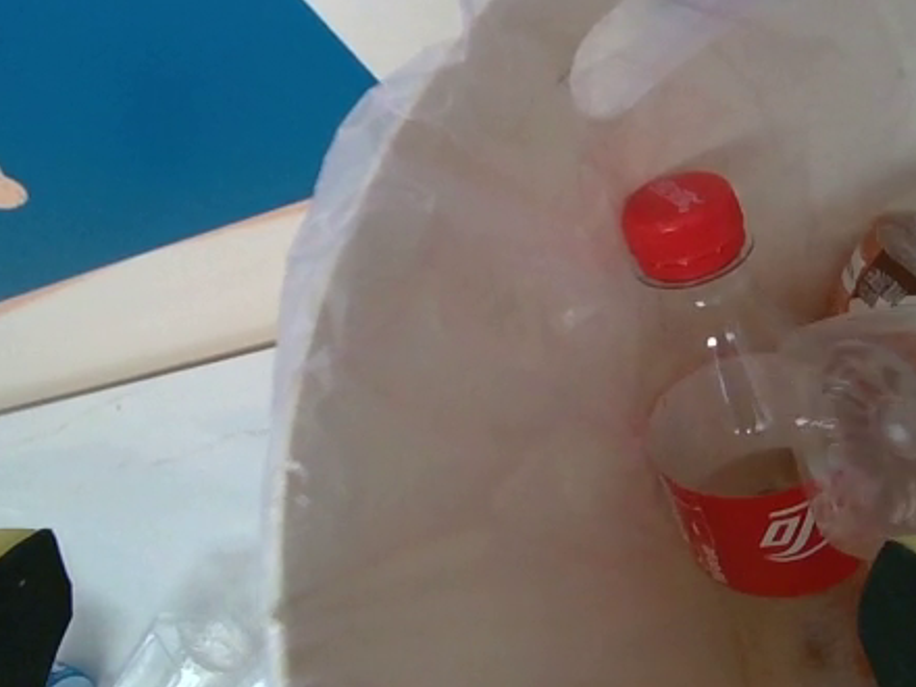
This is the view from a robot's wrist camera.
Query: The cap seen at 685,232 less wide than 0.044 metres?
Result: yep
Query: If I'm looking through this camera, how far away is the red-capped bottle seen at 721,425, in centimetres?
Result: Roughly 22.9 centimetres.
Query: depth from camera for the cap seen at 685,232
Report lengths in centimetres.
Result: Maybe 20.5 centimetres.
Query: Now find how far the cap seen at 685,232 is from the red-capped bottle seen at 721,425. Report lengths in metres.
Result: I'd say 0.061 metres.
